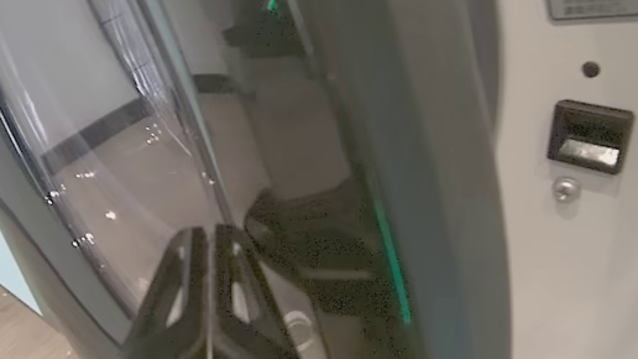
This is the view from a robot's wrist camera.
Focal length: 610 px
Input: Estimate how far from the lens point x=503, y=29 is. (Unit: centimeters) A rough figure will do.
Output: 20 cm
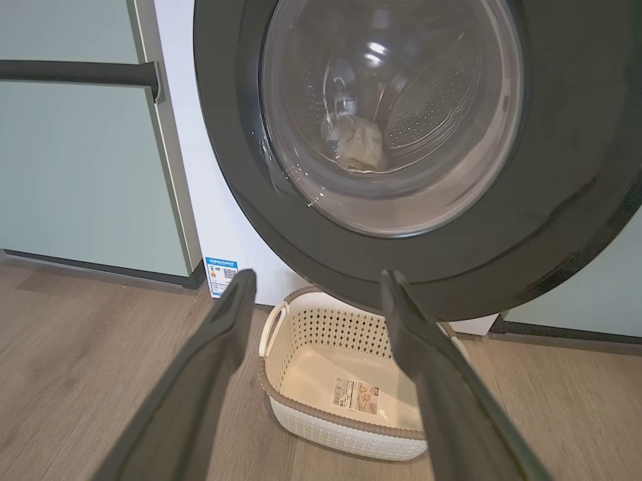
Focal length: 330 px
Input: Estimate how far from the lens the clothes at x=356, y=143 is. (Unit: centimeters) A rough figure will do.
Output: 50 cm
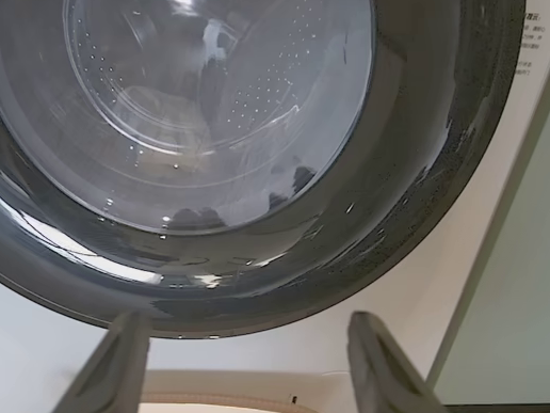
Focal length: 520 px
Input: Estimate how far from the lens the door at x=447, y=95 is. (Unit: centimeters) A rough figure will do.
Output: 40 cm
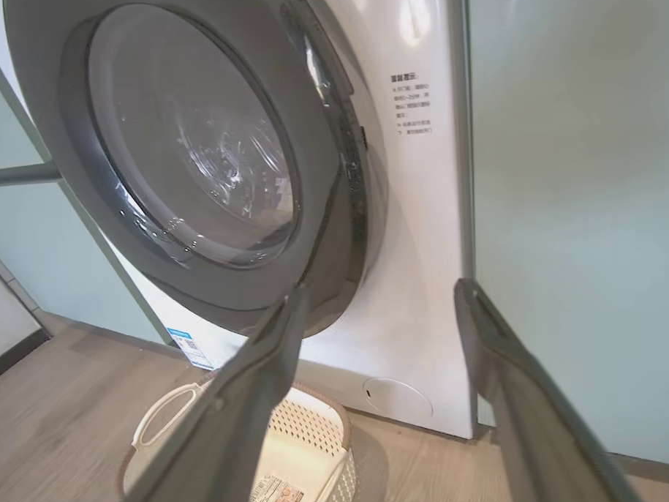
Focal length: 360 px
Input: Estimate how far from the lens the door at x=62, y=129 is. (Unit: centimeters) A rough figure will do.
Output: 49 cm
